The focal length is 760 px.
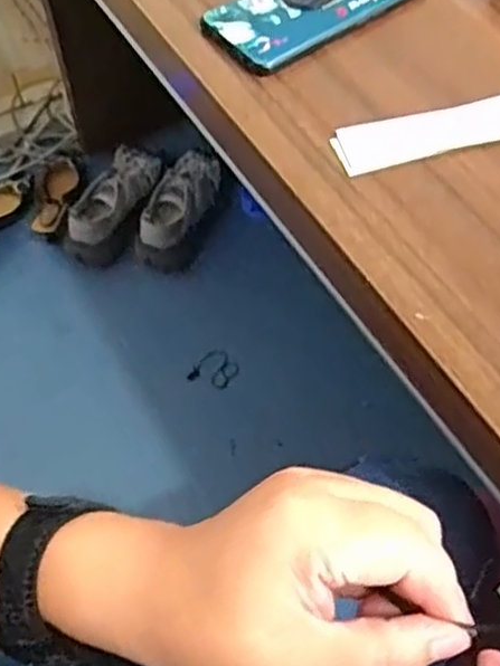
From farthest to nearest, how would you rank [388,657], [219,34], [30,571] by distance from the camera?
[219,34], [30,571], [388,657]

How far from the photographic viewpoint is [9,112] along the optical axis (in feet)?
4.816

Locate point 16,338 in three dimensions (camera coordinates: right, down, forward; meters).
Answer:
(-0.402, 0.008, 1.307)

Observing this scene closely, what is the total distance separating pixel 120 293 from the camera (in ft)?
4.316

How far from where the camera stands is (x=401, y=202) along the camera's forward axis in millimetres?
442

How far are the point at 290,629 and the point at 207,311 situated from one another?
104.7 centimetres

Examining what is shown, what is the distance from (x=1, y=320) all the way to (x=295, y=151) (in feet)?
3.158

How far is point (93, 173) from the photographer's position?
1.372m

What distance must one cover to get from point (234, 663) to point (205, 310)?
1045 millimetres

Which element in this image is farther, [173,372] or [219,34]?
[173,372]

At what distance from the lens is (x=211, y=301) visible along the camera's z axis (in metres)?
1.280

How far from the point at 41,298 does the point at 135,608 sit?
1.107 m

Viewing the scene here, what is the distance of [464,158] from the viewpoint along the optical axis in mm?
457

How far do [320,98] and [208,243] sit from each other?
83.2cm

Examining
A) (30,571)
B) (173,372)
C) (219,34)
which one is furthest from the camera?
(173,372)

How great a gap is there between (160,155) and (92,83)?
18.1 cm

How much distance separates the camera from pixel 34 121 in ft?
4.792

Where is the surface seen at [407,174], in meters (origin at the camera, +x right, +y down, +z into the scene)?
(0.095, -0.095, 0.452)

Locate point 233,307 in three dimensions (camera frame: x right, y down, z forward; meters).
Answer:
(-0.028, -0.042, 1.257)

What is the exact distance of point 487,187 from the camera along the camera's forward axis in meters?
0.446

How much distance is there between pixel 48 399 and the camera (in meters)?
1.289

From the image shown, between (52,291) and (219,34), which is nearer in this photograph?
(219,34)

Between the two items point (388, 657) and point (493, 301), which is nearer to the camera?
point (388, 657)
